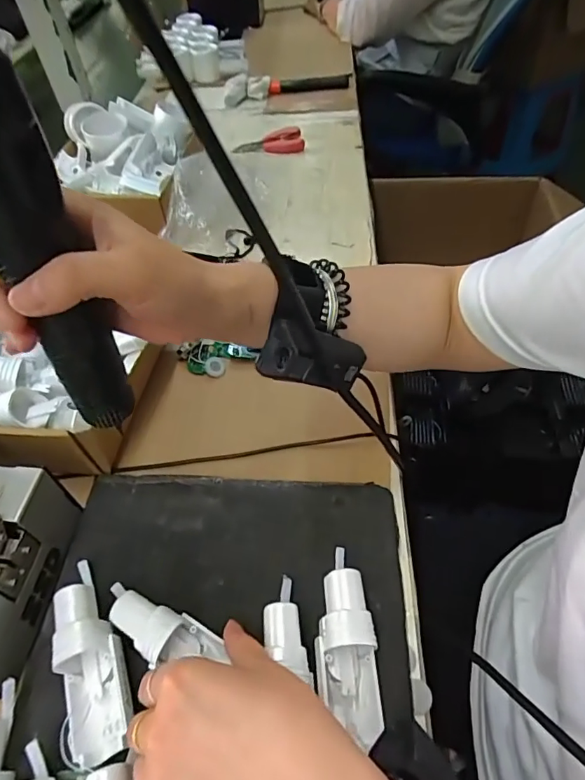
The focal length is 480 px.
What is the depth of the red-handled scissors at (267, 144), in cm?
77.8
